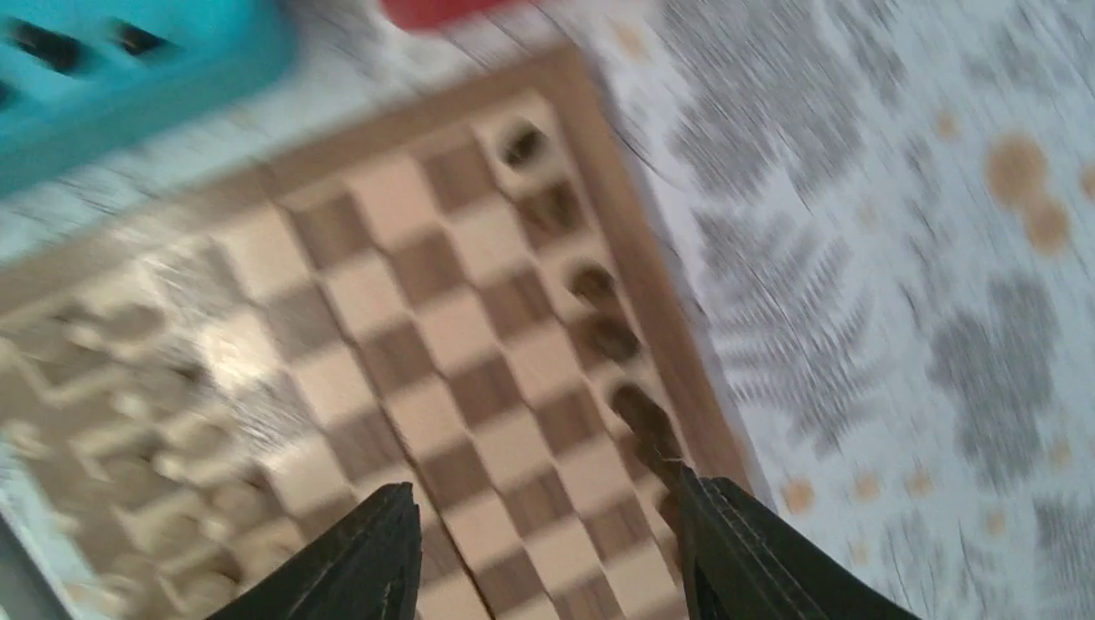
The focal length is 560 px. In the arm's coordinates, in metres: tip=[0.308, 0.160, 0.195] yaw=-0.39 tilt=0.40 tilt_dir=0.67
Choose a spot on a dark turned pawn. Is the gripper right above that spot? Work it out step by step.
Dark turned pawn: at (590, 280)
Where the gripper would land: (494, 357)
Offset right in the picture ≈ 0.045 m
Offset up in the picture ≈ 0.033 m
Picture right, in the arm's axes = (cos(yaw), sin(yaw)) = (cos(-0.39), sin(-0.39)) = (0.925, -0.380)
Picture up, in the arm's axes = (-sin(yaw), cos(yaw)) = (0.380, 0.925)
Move = offset right × picture right + offset up × picture up = 0.045 × (0.925, -0.380) + 0.033 × (0.380, 0.925) = (0.054, 0.013) m
New position = tip + move = (0.308, 0.160) + (0.054, 0.013) = (0.362, 0.173) m
Distance to move = √(0.054² + 0.013²) = 0.056 m
Lined up (within 0.02 m)? 0.056 ≥ 0.02, so no
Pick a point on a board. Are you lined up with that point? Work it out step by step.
Board: at (377, 315)
Where the gripper would land: (494, 357)
Offset right in the picture ≈ -0.051 m
Offset up in the picture ≈ 0.020 m
Picture right, in the arm's axes = (cos(yaw), sin(yaw)) = (cos(-0.39), sin(-0.39)) = (0.925, -0.380)
Picture up, in the arm's axes = (-sin(yaw), cos(yaw)) = (0.380, 0.925)
Move = offset right × picture right + offset up × picture up = -0.051 × (0.925, -0.380) + 0.020 × (0.380, 0.925) = (-0.040, 0.038) m
New position = tip + move = (0.308, 0.160) + (-0.040, 0.038) = (0.268, 0.198) m
Distance to move = √((-0.040)² + 0.038²) = 0.055 m
Lined up (within 0.02 m)? 0.055 ≥ 0.02, so no
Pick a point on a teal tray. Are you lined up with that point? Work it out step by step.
Teal tray: at (85, 102)
Where the gripper would land: (494, 357)
Offset right in the picture ≈ -0.157 m
Offset up in the picture ≈ 0.108 m
Picture right, in the arm's axes = (cos(yaw), sin(yaw)) = (cos(-0.39), sin(-0.39)) = (0.925, -0.380)
Picture up, in the arm's axes = (-sin(yaw), cos(yaw)) = (0.380, 0.925)
Move = offset right × picture right + offset up × picture up = -0.157 × (0.925, -0.380) + 0.108 × (0.380, 0.925) = (-0.104, 0.160) m
New position = tip + move = (0.308, 0.160) + (-0.104, 0.160) = (0.204, 0.320) m
Distance to move = √((-0.104)² + 0.160²) = 0.191 m
Lined up (within 0.02 m)? 0.191 ≥ 0.02, so no
